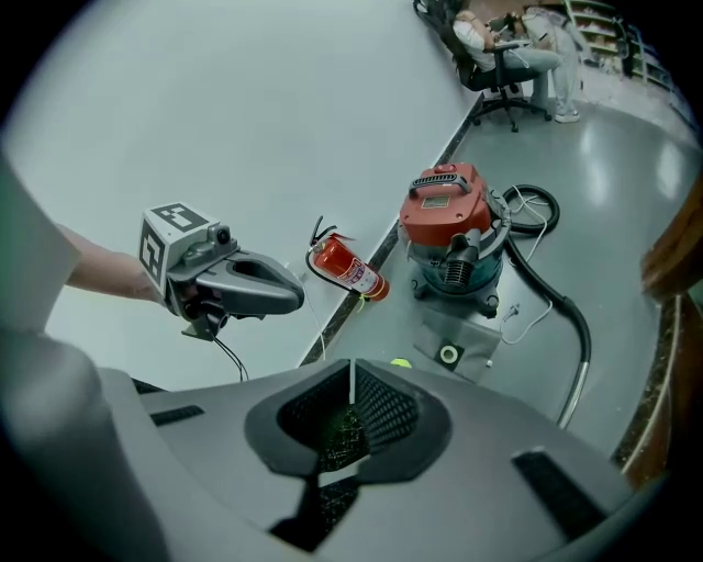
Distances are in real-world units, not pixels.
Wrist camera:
Q: Distance, the spot at (404,289) to the spot at (219,205)? Answer in a sentence.
A: From the spot at (404,289) to the spot at (219,205) it is 81.3 cm.
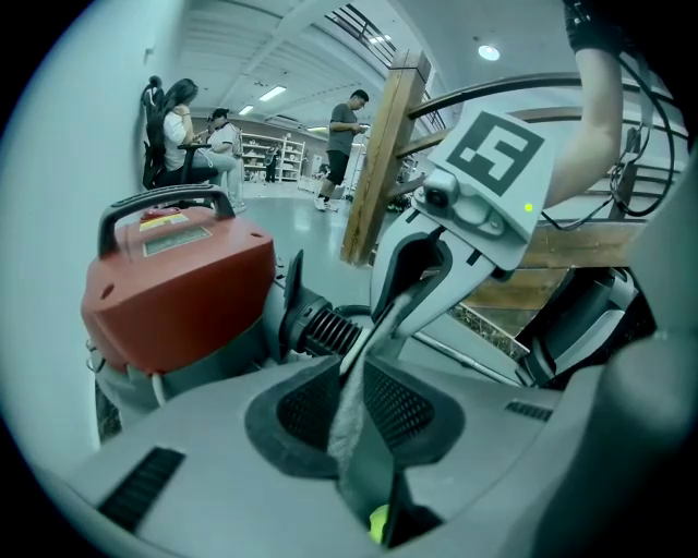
Q: Distance, the spot at (449,287) to the spot at (390,177)? Answer in a sentence.
A: From the spot at (449,287) to the spot at (390,177) it is 84.4 cm.
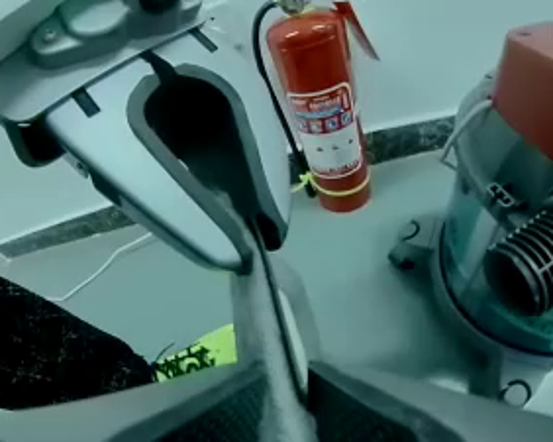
Q: Distance, the spot at (299,264) to the spot at (279,87)? Answer in a sentence.
A: From the spot at (299,264) to the spot at (279,87) it is 35.5 cm.
